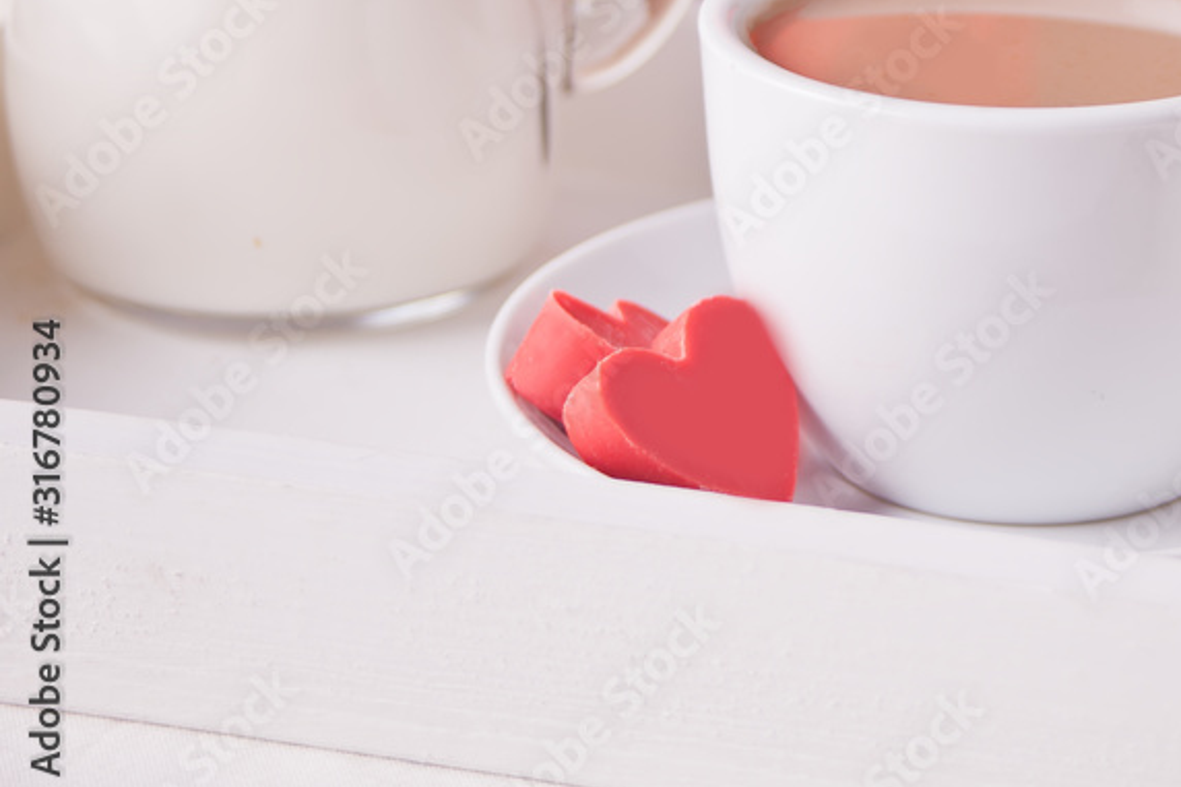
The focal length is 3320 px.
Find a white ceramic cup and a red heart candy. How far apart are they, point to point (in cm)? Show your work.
White ceramic cup: at (1072, 230), depth ≈ 43.4 cm
Red heart candy: at (694, 407), depth ≈ 44.4 cm
Gap in the image plane ≈ 5.6 cm
Depth gap = 44.4 - 43.4 = 1.0 cm
Straight-line distance = √(gap in the image plane² + depth gap²) = √(5.6² + 1.0²) = 5.7 cm
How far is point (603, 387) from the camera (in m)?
0.439
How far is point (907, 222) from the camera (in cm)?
43.6
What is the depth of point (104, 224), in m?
0.511
